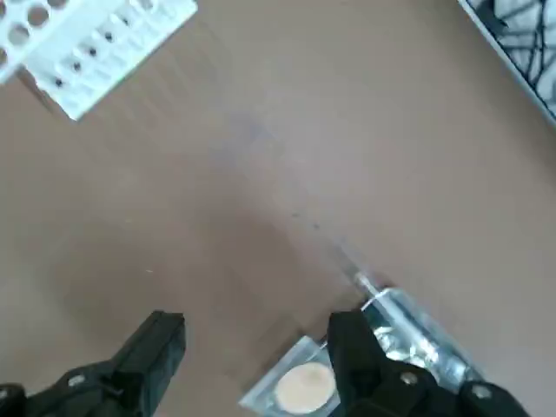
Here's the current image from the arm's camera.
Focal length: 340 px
Between point (x=532, y=213) and point (x=531, y=100), what's the distance (centimetres)? Leave out the unit.
14.8
What's the z-distance of point (x=49, y=299) from the camera (centimetres)? Leave out the unit.
47.2
What depth does the camera see point (x=170, y=58) at (centimetres)? Leave out the unit.
43.5
Depth estimate for point (x=518, y=270), please. (Unit: centimetres) Leave out the unit.
45.5
Depth of point (x=532, y=213) from the viewer (centimetres)? Leave out the unit.
44.7
Work out how far point (x=82, y=359) is from the camera's viewpoint. (Unit: centimetres) Leave out the unit.
48.0
Measure point (x=82, y=359) to point (x=49, y=299), straight line. (Unit: centimetres) Leave out the unit.
9.9
